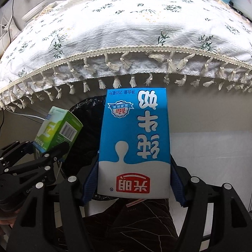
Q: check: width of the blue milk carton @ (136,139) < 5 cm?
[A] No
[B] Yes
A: A
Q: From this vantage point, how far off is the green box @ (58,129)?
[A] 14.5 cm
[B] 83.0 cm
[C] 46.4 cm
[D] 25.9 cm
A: A
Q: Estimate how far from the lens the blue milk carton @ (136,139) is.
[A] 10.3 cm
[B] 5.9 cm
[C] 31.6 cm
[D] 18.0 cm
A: A
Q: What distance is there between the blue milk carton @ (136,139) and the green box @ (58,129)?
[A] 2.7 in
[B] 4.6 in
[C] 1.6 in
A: B
